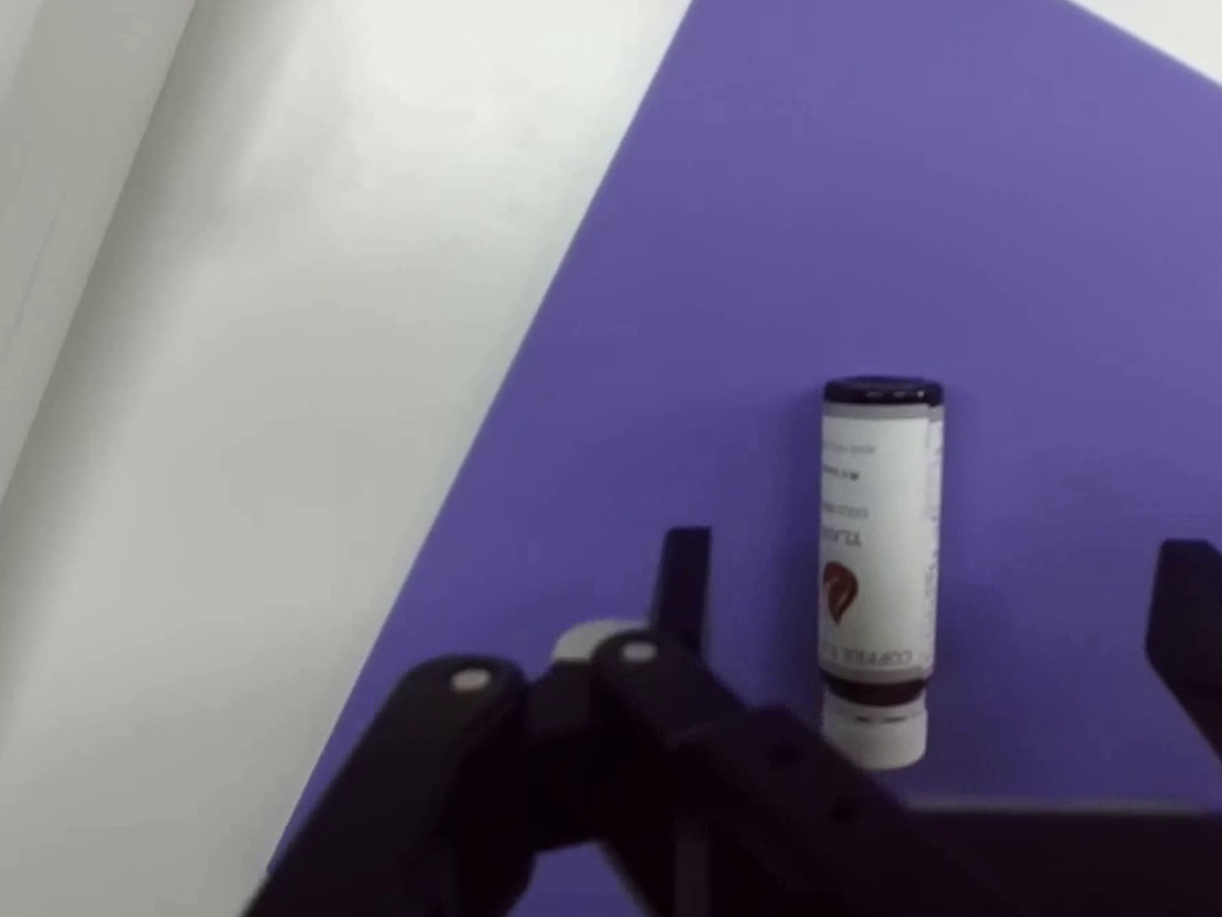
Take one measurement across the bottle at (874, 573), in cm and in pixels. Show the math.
True size ≈ 2.4 cm
Edge pixels: (819, 573), (937, 575)
Size in the image = √((937 − 819)² + (575 − 573)²) = 118 px
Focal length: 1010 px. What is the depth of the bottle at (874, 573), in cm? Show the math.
Distance = focal length × true size ÷ size in the image = 1010 × 2.4 ÷ 118 = 20.5 cm
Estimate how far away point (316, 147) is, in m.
0.213
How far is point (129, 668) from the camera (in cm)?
24.0
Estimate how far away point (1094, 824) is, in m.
0.095
